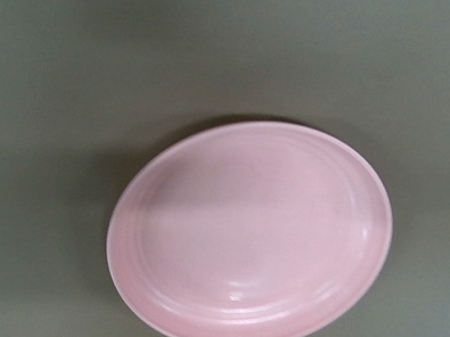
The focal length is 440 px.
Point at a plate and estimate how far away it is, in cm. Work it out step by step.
Position in the image: (248, 235)
Edge pixels: (107, 236), (391, 236)
Apparent span = 391 - 107 = 284 px
Physical span ≈ 19.8 cm
Depth = focal length · physical span / apparent span = 440 · 19.8 / 284 = 30.7 cm
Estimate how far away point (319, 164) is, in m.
0.294
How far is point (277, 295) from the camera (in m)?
0.353
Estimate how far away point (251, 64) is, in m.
0.263
